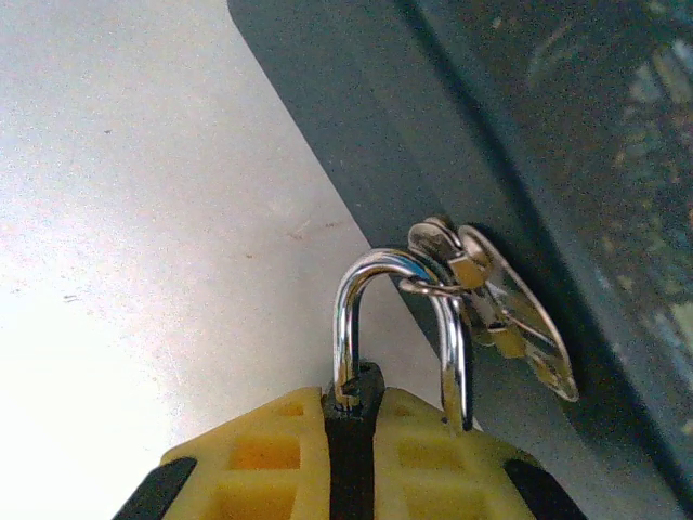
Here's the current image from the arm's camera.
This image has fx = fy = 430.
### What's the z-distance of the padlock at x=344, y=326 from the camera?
82 mm

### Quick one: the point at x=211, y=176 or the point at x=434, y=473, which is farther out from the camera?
The point at x=211, y=176

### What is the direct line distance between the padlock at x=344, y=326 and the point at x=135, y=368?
54 mm

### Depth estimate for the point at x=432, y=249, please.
65 mm

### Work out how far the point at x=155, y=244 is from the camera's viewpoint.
101 mm

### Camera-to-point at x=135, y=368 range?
100 mm

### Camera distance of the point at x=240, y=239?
104 mm

